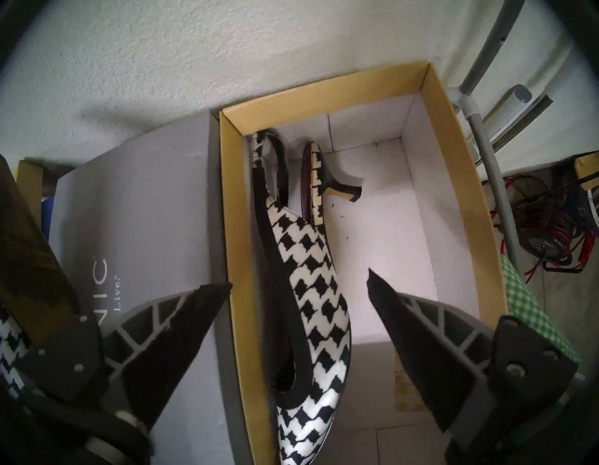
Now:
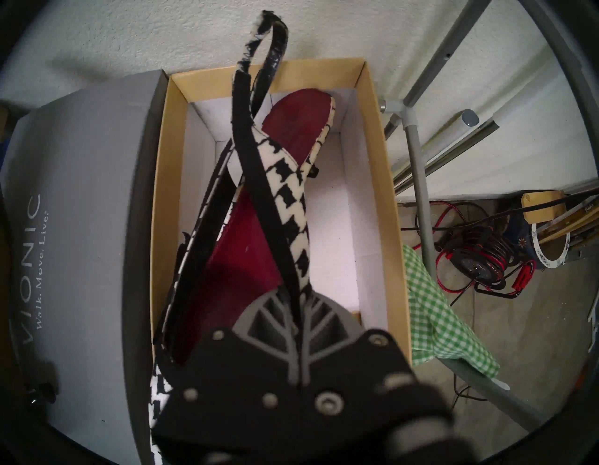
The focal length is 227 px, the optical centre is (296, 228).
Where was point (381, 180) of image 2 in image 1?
[472, 192]
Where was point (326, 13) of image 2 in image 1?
[366, 12]
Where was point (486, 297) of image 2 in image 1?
[554, 274]
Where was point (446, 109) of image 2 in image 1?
[498, 88]
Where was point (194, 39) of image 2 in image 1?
[230, 68]
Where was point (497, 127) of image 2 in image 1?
[551, 101]
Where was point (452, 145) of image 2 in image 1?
[509, 124]
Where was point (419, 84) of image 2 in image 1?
[476, 70]
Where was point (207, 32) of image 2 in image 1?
[242, 58]
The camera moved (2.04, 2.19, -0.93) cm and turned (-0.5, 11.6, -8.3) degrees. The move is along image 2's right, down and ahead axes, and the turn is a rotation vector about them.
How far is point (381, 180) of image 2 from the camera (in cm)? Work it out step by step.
Match in image 1: (472, 192)
Lens distortion: too large to triangulate
Depth ~ 14.1 cm
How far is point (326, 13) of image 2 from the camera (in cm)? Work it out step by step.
Match in image 1: (366, 12)
Lens distortion: too large to triangulate
Depth ~ 16.0 cm
